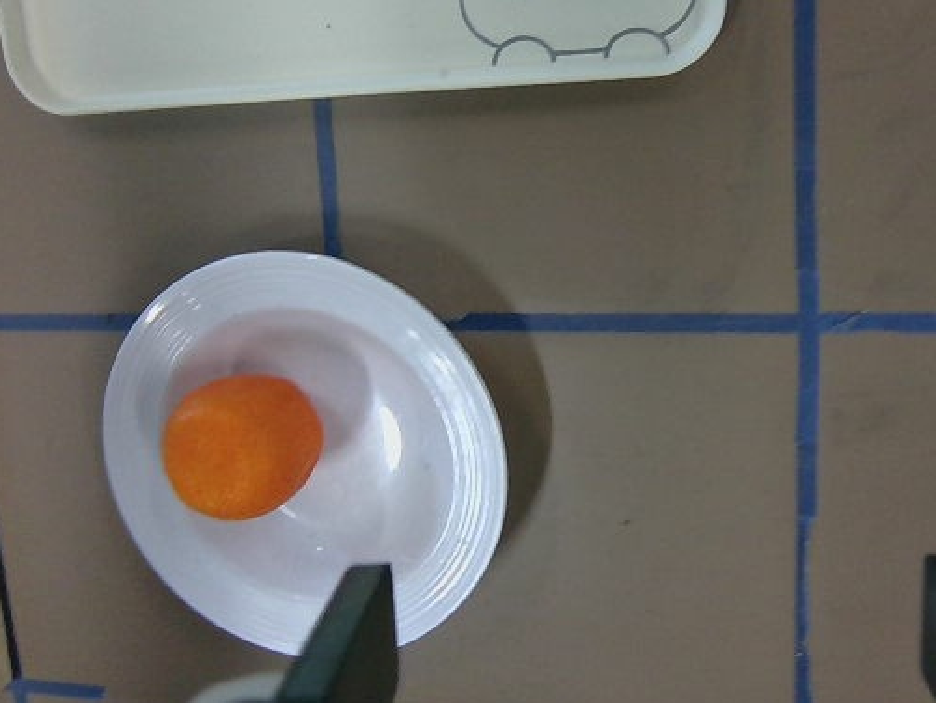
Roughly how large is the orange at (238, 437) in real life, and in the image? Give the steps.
Real size ~ 7.2 cm
Edges: (211, 382), (273, 507)
Size in pixels = sqrt((273 - 211)**2 + (507 - 382)**2) = 140 px
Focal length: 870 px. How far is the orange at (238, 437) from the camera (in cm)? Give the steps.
Depth = focal length * real size / size in pixels = 870 * 7.2 / 140 = 44.7 cm
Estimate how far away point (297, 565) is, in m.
0.484
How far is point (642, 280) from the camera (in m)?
0.440
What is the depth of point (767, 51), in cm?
41.1
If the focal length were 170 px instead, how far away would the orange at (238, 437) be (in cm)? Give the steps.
Depth = focal length * real size / size in pixels = 170 * 7.2 / 140 = 8.7 cm
